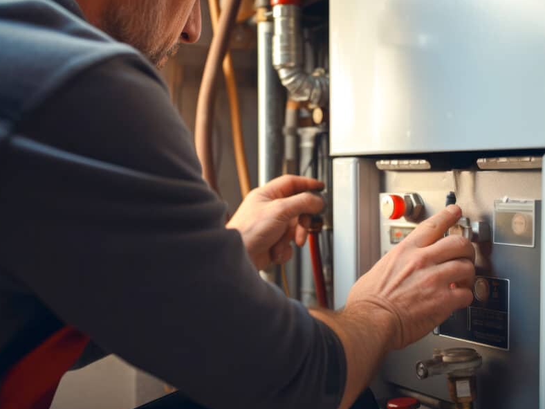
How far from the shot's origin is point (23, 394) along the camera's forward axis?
58cm

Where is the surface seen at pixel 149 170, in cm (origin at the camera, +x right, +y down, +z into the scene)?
(-10, -3, 53)

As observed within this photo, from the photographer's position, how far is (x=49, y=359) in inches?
22.8

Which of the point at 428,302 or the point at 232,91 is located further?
the point at 232,91

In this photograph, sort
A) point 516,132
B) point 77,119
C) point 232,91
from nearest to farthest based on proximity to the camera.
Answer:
point 77,119 → point 516,132 → point 232,91

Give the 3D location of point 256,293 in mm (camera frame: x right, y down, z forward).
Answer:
(-14, 78, 589)

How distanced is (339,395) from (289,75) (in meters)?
0.72

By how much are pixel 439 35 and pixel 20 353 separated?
0.61m

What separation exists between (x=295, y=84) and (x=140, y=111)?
0.73 meters

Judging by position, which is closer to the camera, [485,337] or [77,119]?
[77,119]

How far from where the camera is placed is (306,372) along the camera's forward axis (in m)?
0.62

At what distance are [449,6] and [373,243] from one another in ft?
1.21

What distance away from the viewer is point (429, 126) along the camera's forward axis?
0.86 meters

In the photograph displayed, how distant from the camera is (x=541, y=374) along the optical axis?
0.77 m

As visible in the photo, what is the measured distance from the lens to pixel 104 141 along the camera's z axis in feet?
1.66

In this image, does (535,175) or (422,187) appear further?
(422,187)

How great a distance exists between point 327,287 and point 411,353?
1.38 feet

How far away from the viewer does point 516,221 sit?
32.2 inches

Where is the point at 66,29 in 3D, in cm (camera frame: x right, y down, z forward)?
(-17, -14, 54)

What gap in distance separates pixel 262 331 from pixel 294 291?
37.2 inches

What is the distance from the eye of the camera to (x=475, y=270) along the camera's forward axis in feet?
2.84

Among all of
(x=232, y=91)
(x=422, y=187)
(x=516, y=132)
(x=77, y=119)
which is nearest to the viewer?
(x=77, y=119)

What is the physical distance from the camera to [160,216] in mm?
526
